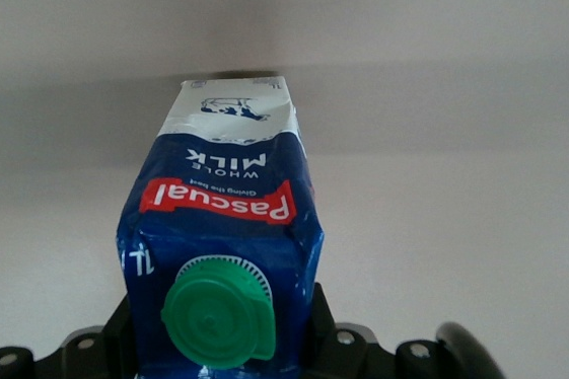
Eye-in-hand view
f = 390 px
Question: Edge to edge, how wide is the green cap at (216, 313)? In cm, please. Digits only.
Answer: 3.1

